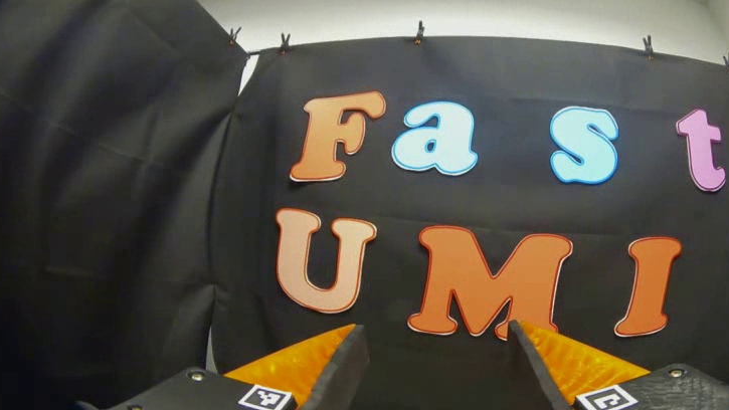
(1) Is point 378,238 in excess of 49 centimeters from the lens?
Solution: Yes.
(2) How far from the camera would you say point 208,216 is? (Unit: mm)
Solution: 914 millimeters.
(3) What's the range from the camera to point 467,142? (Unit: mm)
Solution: 696 millimeters.
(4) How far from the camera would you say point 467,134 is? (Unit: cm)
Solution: 70.0 centimeters.
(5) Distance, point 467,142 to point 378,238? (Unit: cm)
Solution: 32.4 centimeters.
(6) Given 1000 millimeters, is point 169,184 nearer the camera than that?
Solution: Yes.
